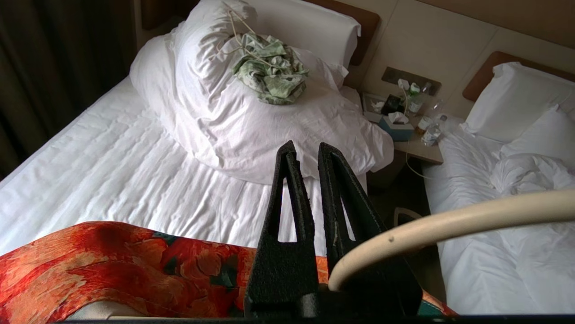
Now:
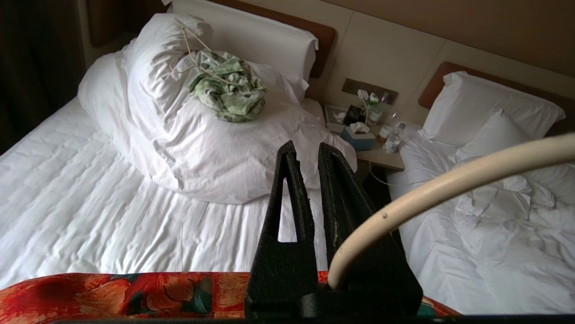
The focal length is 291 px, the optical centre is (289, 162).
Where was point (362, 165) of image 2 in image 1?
[397, 157]
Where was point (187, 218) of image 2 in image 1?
[226, 195]
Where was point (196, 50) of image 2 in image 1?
[241, 33]
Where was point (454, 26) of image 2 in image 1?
[510, 12]
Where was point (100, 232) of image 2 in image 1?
[147, 201]
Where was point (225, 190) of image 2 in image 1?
[262, 170]
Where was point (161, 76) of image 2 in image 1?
[207, 57]
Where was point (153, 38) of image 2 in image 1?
[201, 20]
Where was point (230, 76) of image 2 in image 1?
[273, 59]
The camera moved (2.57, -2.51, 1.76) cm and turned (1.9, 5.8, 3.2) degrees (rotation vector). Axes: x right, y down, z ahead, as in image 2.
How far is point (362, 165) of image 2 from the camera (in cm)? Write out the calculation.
Same point in image 1: (397, 157)
Lens distortion: small
With the camera's turn undone = (397, 157) rotated by (-1.9, -5.8, -3.2) degrees = (364, 162)
Disparity in y = 162 - 165 = -3 px, too small to triangulate
Depth by eye: about 172.3 cm
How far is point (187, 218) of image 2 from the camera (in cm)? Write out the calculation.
Same point in image 1: (226, 195)
Lens distortion: small
With the camera's turn undone = (226, 195) rotated by (-1.9, -5.8, -3.2) degrees = (196, 210)
Disparity in x = 196 - 187 = 9 px, too small to triangulate
Depth by eye: about 96.9 cm
